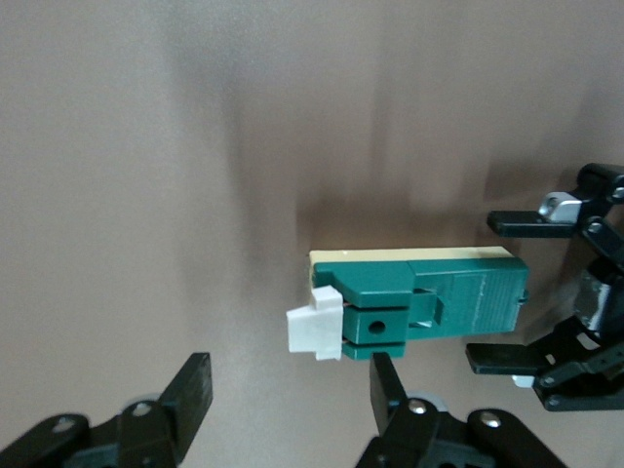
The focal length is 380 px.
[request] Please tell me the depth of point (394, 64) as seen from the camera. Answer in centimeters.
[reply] That's 18.6 centimeters.
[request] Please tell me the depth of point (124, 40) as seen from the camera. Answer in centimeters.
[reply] That's 17.1 centimeters.
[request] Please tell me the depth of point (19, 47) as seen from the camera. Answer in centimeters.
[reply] That's 16.9 centimeters.
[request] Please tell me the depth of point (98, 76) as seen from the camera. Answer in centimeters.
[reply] That's 17.6 centimeters.
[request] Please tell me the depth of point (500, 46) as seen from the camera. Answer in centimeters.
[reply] That's 18.8 centimeters.
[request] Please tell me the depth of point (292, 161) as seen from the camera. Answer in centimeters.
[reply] That's 19.9 centimeters.
